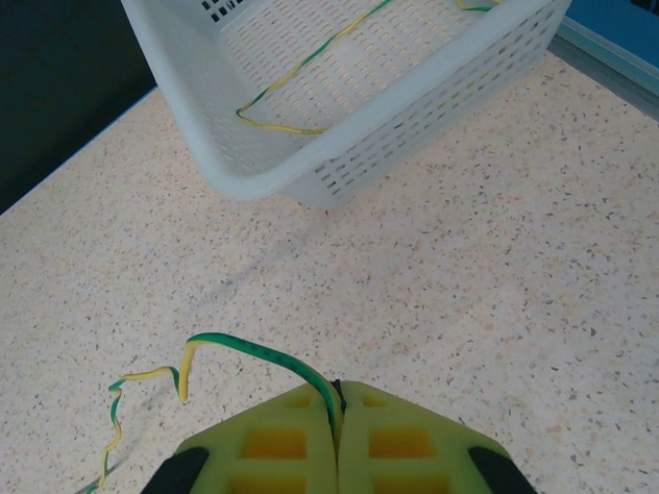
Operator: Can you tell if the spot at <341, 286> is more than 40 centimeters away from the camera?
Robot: No
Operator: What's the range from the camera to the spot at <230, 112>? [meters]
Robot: 0.312 meters
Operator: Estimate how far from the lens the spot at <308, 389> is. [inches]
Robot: 3.4 inches
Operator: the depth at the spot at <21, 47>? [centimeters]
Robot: 40.0 centimeters
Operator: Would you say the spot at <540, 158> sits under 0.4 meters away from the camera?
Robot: Yes
